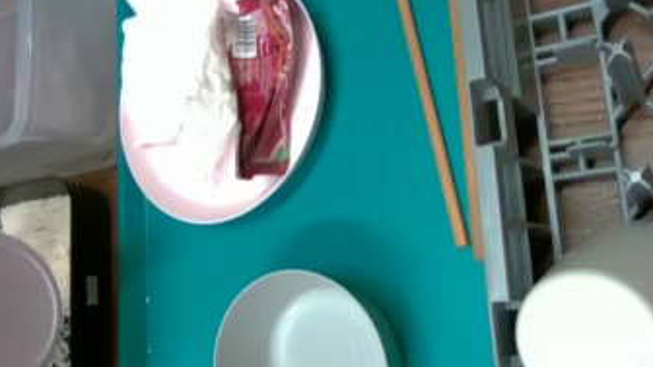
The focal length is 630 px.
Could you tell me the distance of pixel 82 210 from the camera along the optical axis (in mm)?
507

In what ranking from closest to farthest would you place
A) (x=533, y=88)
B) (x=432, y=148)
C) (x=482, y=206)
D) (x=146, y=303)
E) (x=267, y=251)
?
(x=482, y=206) < (x=533, y=88) < (x=432, y=148) < (x=267, y=251) < (x=146, y=303)

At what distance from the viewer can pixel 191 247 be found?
47.7 centimetres

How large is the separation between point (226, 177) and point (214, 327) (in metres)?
0.109

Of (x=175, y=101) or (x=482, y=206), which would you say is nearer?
(x=482, y=206)

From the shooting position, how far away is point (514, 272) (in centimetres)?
26.5

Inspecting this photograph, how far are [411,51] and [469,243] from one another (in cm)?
12.5

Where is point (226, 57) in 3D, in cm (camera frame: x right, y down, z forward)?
(-6.9, -8.7, 43.9)

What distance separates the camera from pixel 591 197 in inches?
13.10

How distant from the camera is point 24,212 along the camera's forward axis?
58.0cm

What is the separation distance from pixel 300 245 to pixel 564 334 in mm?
222

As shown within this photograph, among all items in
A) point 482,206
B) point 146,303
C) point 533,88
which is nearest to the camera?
point 482,206

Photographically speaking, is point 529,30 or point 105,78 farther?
point 105,78

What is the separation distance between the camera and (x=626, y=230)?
29.0 centimetres

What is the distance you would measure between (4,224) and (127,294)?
181 mm

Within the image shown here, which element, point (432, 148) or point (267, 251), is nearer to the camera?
point (432, 148)

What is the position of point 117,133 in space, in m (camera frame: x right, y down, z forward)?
(-0.170, -0.041, 0.520)

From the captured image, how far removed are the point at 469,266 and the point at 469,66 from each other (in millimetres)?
137

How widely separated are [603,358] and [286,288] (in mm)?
212

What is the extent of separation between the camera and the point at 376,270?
0.396m

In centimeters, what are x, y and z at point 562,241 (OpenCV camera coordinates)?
(12.6, 3.1, 33.1)

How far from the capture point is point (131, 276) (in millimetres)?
499

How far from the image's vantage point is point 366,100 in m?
0.412
